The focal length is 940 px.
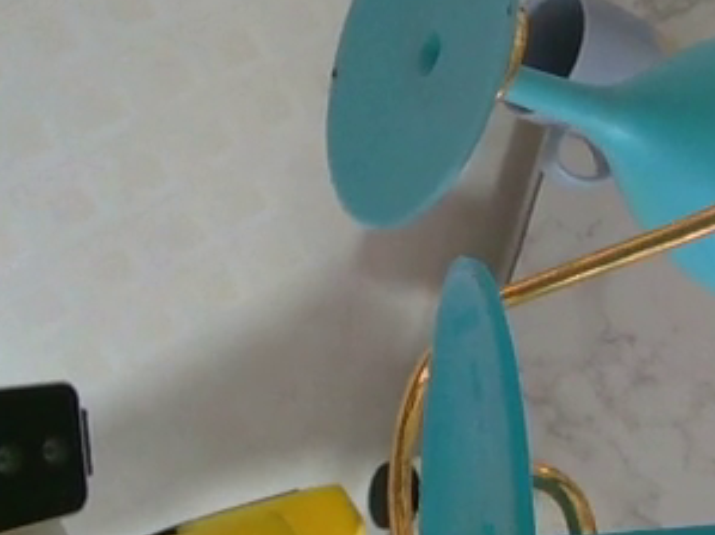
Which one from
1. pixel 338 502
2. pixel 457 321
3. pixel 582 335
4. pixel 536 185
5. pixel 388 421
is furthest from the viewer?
pixel 388 421

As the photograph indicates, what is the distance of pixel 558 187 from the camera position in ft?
2.244

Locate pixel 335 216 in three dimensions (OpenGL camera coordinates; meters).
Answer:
(-0.014, 0.039, -0.726)

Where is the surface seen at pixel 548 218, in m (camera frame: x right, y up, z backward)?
(0.142, 0.036, -0.686)

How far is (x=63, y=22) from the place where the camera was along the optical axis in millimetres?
615

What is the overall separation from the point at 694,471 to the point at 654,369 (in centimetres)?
7.0

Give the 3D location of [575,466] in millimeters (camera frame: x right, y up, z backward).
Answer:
(143, -131, -608)

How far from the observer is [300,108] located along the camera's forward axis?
69.4 cm

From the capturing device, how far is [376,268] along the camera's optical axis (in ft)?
2.461

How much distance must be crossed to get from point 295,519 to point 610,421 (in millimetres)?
358

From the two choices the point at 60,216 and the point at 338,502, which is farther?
the point at 60,216

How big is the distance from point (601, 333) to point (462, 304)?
517 millimetres

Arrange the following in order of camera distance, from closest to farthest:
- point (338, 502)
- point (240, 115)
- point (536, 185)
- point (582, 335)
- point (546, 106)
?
point (546, 106), point (338, 502), point (582, 335), point (240, 115), point (536, 185)

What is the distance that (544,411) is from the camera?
64.6 cm

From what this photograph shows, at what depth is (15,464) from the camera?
0.295m

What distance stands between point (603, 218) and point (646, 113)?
1.430ft

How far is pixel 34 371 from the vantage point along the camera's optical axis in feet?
2.141

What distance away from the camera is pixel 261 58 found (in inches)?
26.54

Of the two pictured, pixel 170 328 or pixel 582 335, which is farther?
pixel 170 328

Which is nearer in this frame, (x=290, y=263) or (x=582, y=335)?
(x=582, y=335)

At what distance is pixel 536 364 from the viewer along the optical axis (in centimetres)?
66.4

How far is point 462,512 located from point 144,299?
57.5 centimetres

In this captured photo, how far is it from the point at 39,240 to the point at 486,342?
1.884 feet
